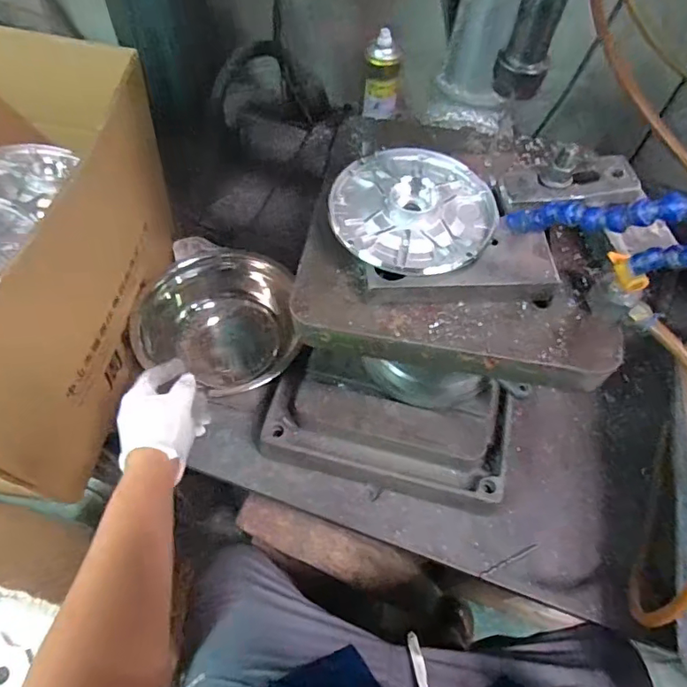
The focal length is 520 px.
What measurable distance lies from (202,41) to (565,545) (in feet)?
2.712

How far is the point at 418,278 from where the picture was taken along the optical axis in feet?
1.331

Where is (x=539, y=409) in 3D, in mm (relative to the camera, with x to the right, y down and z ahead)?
(268, 91, 706)

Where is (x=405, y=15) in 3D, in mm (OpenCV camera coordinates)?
(129, -686, 1080)

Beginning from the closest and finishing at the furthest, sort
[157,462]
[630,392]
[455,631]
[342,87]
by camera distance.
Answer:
[157,462] → [630,392] → [455,631] → [342,87]

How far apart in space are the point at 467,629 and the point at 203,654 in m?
0.699

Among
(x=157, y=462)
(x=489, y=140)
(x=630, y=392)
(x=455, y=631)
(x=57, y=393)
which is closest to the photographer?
(x=157, y=462)

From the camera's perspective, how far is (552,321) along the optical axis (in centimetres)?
41.4

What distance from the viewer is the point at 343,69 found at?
1190 mm

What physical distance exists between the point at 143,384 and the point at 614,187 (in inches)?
18.48

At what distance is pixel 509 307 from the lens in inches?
16.48

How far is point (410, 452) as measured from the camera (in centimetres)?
64.5

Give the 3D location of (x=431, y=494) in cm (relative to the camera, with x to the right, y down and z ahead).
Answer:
(11.0, 18.8, 64.0)

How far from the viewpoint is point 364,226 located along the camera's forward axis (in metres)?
0.420

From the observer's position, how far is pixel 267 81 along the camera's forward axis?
0.900 m

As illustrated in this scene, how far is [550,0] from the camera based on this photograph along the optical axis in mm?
287

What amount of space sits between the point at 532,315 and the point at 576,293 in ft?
0.152

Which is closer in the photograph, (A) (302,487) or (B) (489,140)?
(B) (489,140)

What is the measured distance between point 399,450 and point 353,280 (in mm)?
294

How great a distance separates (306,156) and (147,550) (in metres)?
0.845

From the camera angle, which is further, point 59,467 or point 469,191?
point 59,467

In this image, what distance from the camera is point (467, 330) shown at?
1.337 feet

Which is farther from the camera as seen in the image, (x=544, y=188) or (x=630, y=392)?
(x=630, y=392)
